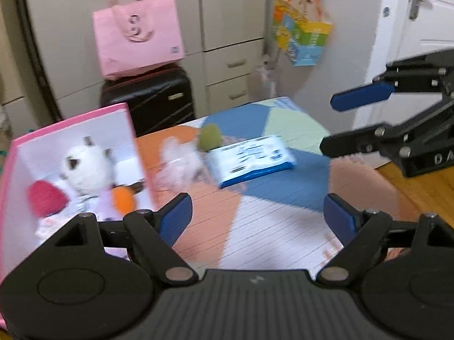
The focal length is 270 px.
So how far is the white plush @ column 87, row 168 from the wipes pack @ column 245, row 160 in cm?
23.4 cm

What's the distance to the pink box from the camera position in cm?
31.2 cm

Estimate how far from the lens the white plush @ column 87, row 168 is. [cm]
31.8 cm

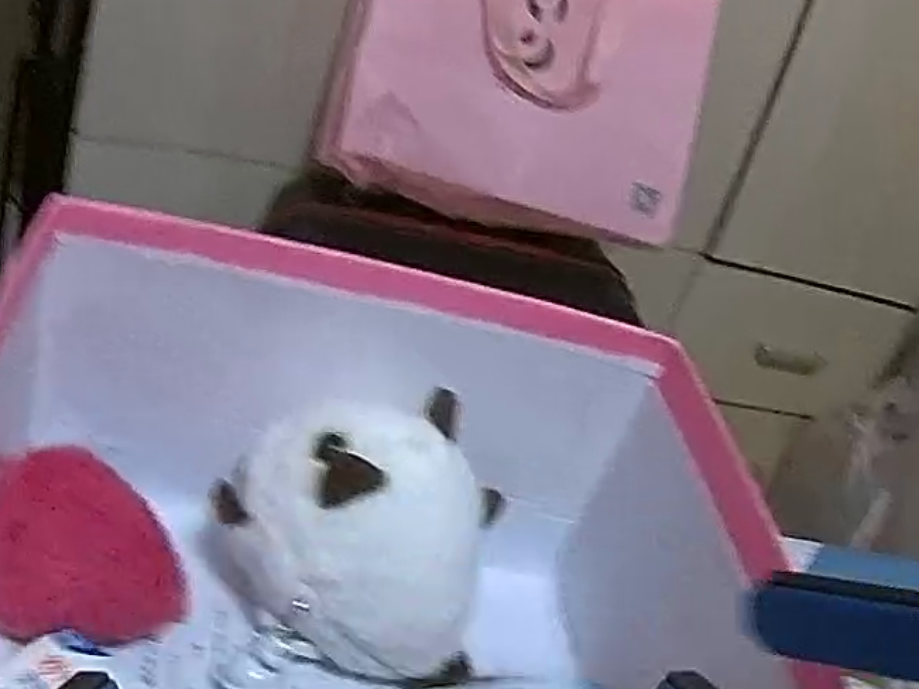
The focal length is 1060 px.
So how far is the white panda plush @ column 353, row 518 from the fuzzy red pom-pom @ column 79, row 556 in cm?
7.7 cm

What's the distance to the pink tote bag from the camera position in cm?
86.2 cm

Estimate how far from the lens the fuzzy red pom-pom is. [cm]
28.2 cm

